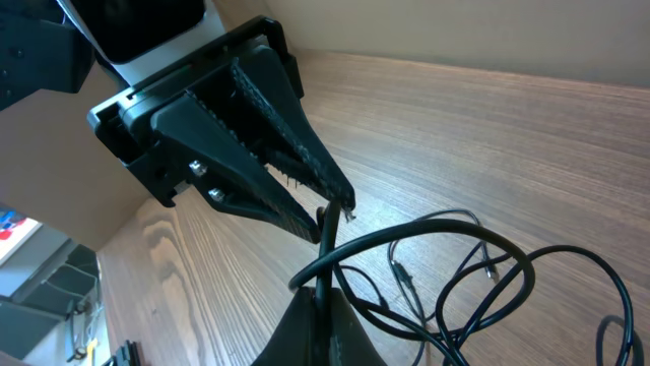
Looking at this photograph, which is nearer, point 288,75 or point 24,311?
point 288,75

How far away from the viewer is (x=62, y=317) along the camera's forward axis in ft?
6.903

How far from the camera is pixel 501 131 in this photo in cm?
45.1

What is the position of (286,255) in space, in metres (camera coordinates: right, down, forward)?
(-0.055, 0.115, 0.518)

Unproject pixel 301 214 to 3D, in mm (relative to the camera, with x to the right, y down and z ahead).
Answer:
(-8, 12, 121)

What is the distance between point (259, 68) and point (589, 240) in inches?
14.36

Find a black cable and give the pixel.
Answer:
[327, 239]

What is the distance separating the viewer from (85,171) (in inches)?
30.42

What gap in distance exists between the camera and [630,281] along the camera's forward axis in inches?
11.56

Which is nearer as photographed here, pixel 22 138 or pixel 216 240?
pixel 216 240

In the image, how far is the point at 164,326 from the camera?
56.9cm

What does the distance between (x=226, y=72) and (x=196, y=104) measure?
0.083 ft

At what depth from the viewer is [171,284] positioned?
24.72 inches

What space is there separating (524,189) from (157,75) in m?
0.400

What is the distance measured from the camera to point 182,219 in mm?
741

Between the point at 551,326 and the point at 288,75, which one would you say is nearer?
the point at 288,75

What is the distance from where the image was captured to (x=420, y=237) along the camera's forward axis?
422mm

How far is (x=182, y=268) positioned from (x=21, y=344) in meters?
2.314
